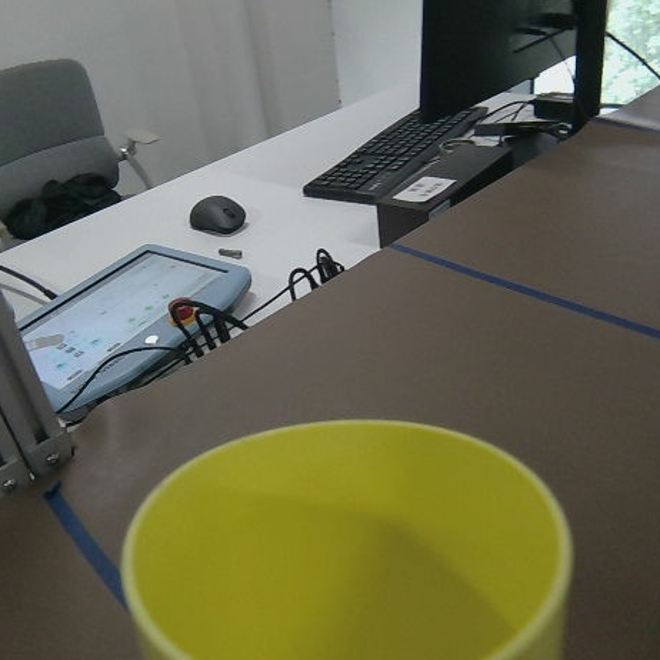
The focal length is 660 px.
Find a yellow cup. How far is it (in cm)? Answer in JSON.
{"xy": [350, 539], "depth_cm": 13.6}
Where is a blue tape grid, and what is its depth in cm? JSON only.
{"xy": [75, 527], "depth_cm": 43.0}
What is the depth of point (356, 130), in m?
1.33
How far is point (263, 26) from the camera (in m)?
2.26
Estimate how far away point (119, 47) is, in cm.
237.5
